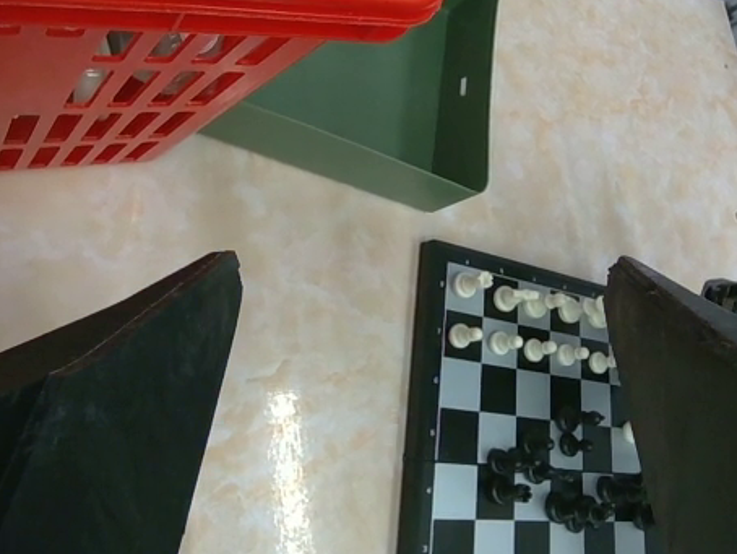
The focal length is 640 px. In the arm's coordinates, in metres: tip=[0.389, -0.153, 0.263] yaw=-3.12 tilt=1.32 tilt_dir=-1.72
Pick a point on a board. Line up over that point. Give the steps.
Board: at (476, 400)
Going straight down, the gripper lands at: (172, 376)
Error right in the image ~ 0.192 m
Error up in the image ~ -0.004 m
Image right, in the arm's axes = (cos(yaw), sin(yaw)) = (cos(-3.12), sin(-3.12)) = (-1.000, -0.022)
Image up, in the arm's axes = (-sin(yaw), cos(yaw)) = (0.022, -1.000)
Move = error right * image right + error up * image up = 0.192 * (-1.000, -0.022) + (-0.004) * (0.022, -1.000) = (-0.192, 0.000) m
Goal = tip + move = (0.389, -0.153) + (-0.192, 0.000) = (0.197, -0.153) m
Length of the move = sqrt((-0.192)**2 + 0.000**2) = 0.192 m
Lined up before moving (within 0.02 m)? 0.192 >= 0.02, so no
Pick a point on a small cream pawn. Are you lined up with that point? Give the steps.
Small cream pawn: at (500, 343)
Going straight down, the gripper lands at: (172, 376)
Error right in the image ~ 0.211 m
Error up in the image ~ 0.034 m
Image right, in the arm's axes = (cos(yaw), sin(yaw)) = (cos(-3.12), sin(-3.12)) = (-1.000, -0.022)
Image up, in the arm's axes = (-sin(yaw), cos(yaw)) = (0.022, -1.000)
Move = error right * image right + error up * image up = 0.211 * (-1.000, -0.022) + 0.034 * (0.022, -1.000) = (-0.210, -0.039) m
Goal = tip + move = (0.389, -0.153) + (-0.210, -0.039) = (0.179, -0.192) m
Length of the move = sqrt((-0.210)**2 + (-0.039)**2) = 0.214 m
Lined up (within 0.02 m)? 0.214 >= 0.02, so no
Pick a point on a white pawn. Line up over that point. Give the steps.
White pawn: at (461, 335)
Going straight down, the gripper lands at: (172, 376)
Error right in the image ~ 0.177 m
Error up in the image ~ 0.036 m
Image right, in the arm's axes = (cos(yaw), sin(yaw)) = (cos(-3.12), sin(-3.12)) = (-1.000, -0.022)
Image up, in the arm's axes = (-sin(yaw), cos(yaw)) = (0.022, -1.000)
Move = error right * image right + error up * image up = 0.177 * (-1.000, -0.022) + 0.036 * (0.022, -1.000) = (-0.176, -0.040) m
Goal = tip + move = (0.389, -0.153) + (-0.176, -0.040) = (0.213, -0.193) m
Length of the move = sqrt((-0.176)**2 + (-0.040)**2) = 0.180 m
Lined up before moving (within 0.02 m)? 0.180 >= 0.02, so no
